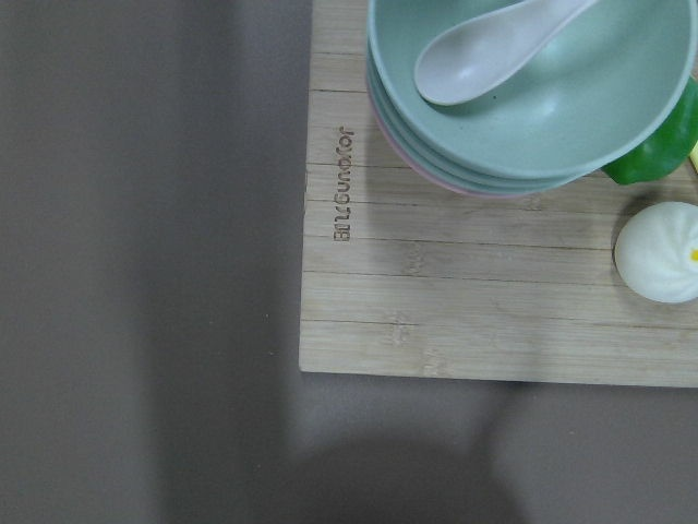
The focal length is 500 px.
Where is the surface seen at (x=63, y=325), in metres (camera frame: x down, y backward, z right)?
(0.044, -0.335, -0.190)

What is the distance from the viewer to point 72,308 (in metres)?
0.334

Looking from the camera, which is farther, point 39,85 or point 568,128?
point 39,85

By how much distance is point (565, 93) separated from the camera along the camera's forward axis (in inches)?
9.80

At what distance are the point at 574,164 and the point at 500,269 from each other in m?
0.111

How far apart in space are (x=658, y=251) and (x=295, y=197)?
0.718ft

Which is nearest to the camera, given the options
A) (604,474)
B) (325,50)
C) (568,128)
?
(568,128)

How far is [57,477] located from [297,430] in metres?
0.166

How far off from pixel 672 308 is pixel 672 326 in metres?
0.012

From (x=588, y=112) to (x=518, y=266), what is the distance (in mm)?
108

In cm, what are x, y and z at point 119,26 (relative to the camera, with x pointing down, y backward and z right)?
(-15.1, -32.6, -15.0)

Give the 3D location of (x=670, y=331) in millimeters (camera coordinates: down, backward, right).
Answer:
(45, -317, 202)

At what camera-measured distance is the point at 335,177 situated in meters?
0.315

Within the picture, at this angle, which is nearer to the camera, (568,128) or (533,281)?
(568,128)

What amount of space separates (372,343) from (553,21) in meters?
0.201

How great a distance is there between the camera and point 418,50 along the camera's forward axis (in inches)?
9.95

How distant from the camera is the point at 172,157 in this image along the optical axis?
1.079 feet

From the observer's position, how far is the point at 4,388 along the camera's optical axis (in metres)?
0.337

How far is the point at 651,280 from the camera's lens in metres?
0.292

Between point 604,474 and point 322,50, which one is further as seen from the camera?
point 604,474

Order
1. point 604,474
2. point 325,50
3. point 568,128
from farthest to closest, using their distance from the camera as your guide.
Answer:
point 604,474 → point 325,50 → point 568,128

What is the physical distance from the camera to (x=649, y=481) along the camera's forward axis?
0.333 meters

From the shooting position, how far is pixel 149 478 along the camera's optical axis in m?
0.339
